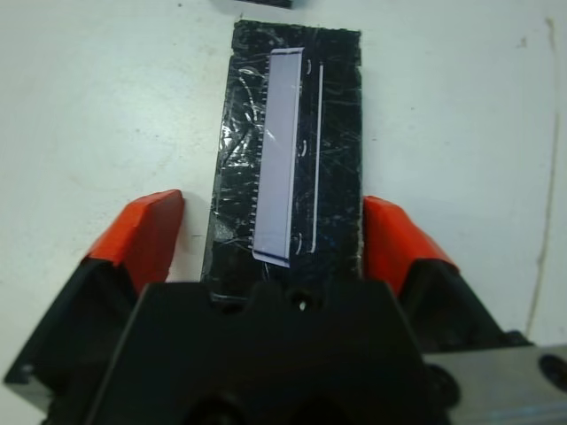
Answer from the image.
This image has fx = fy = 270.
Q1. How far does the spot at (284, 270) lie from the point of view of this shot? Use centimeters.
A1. Roughly 9.7 centimeters from the viewpoint.

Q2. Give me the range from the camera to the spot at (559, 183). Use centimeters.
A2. The depth is 13.2 centimeters.

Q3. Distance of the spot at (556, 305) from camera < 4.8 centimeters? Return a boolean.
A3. False

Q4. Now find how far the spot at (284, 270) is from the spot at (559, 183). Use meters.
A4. Straight line: 0.153 meters.

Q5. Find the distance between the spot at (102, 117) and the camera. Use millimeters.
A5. 127 millimeters.

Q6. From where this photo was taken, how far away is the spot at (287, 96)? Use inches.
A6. The depth is 4.3 inches.

